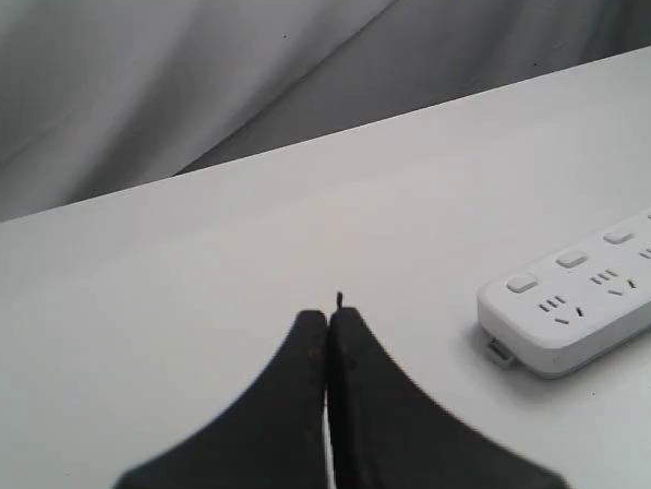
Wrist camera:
Would you say the spot at pixel (x=400, y=243) or the spot at pixel (x=612, y=120) is farther from the camera? The spot at pixel (x=612, y=120).
Depth comparison between the spot at pixel (x=26, y=22) and the spot at pixel (x=605, y=480): which is farther? The spot at pixel (x=26, y=22).
how far apart the spot at pixel (x=19, y=428) and the spot at pixel (x=400, y=243) Approximately 30.5 cm.
How far from the camera would you say the spot at pixel (x=19, y=428) is? Approximately 36.5 cm.
Tell me the distance from the viewpoint to the spot at pixel (x=577, y=207). Approximately 44.4 cm.
From this vantage point, how far off is the spot at pixel (x=208, y=265)? Approximately 48.0 cm.
